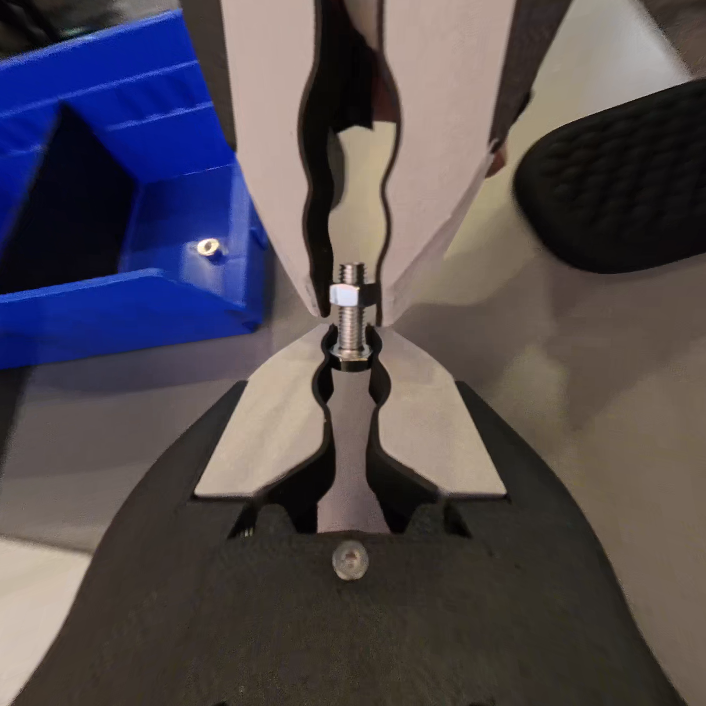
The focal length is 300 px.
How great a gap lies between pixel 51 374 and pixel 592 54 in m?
0.546

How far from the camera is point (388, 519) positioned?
17.6 cm

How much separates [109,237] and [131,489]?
0.708 ft

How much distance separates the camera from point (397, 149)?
0.075 m

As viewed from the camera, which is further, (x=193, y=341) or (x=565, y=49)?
(x=565, y=49)

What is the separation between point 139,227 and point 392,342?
0.303 meters

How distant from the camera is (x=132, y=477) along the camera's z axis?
0.209 metres

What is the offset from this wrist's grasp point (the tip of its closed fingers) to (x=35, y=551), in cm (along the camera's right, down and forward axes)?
(-21.3, 14.4, 5.6)

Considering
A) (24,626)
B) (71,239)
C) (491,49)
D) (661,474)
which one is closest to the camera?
(491,49)

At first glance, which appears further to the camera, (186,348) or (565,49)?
(565,49)

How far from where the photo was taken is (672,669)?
5.43 inches

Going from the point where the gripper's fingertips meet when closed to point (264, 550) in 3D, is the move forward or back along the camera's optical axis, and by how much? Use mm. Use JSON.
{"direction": "back", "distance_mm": 93}

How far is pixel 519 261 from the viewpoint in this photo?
21.4 centimetres

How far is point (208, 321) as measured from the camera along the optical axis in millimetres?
195

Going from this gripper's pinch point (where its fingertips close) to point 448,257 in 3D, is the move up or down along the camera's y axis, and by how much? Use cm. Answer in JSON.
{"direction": "up", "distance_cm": 6.2}

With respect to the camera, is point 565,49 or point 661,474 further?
point 565,49

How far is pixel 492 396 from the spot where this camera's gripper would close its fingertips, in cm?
10.7

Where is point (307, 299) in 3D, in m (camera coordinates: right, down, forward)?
(-0.016, -0.019, 0.106)

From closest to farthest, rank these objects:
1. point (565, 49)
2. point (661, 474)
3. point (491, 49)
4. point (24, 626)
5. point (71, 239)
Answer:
1. point (491, 49)
2. point (661, 474)
3. point (24, 626)
4. point (71, 239)
5. point (565, 49)

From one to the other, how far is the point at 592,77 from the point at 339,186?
24.9 centimetres

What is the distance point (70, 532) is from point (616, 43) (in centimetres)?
58.7

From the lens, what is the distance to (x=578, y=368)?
186 millimetres

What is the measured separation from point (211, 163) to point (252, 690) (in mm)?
364

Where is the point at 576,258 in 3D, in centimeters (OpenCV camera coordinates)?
(15.0, -6.4, 19.9)

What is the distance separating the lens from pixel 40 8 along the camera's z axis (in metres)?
2.254

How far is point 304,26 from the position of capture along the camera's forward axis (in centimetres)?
7.0

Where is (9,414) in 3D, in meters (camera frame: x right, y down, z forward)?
(-0.281, 0.051, 0.243)
